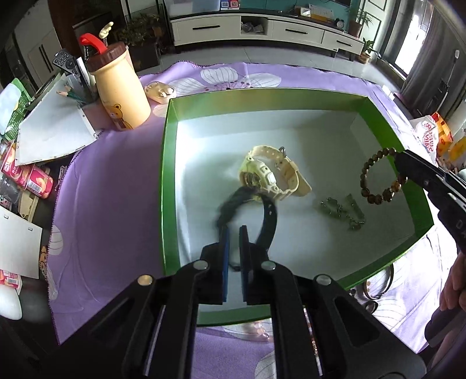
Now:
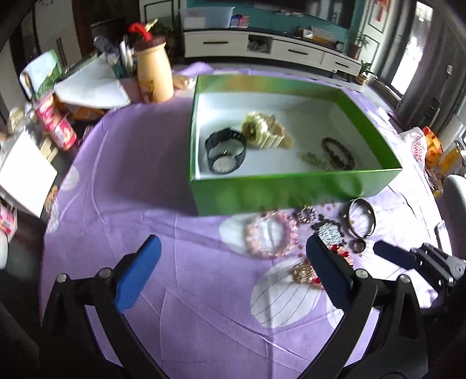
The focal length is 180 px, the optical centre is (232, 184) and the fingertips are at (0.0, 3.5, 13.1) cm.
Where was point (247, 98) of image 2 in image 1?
[245, 118]
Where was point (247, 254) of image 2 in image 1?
[250, 339]
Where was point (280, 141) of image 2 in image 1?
[294, 191]
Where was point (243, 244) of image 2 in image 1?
[245, 332]
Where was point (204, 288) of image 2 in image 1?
[211, 365]
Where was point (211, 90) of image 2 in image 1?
[193, 115]
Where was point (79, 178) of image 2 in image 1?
[63, 241]
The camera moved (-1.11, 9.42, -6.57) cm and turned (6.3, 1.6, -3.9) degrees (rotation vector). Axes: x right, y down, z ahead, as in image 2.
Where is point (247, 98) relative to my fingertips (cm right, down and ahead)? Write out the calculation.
Match in image 1: (245, 118)
Lens distortion: too large to triangulate
Depth ≈ 28.9 cm
Right of the camera ≈ 2.6 cm
Down from the camera ≈ -15.2 cm
Offset = (right, down, depth) - fingertips = (2.6, -15.2, 28.9) - (0.0, 3.5, 13.1) = (2.6, -18.7, 15.8) cm
Between the fingers? no
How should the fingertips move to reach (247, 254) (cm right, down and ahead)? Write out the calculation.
Match in image 1: (250, 339)
Lens distortion: too large to triangulate
Depth ≈ 17.5 cm
Right of the camera ≈ 1.6 cm
Down from the camera ≈ 7.2 cm
Offset = (right, down, depth) - fingertips = (1.6, 7.2, 17.5) - (0.0, 3.5, 13.1) = (1.6, 3.7, 4.4) cm
Between the fingers? no
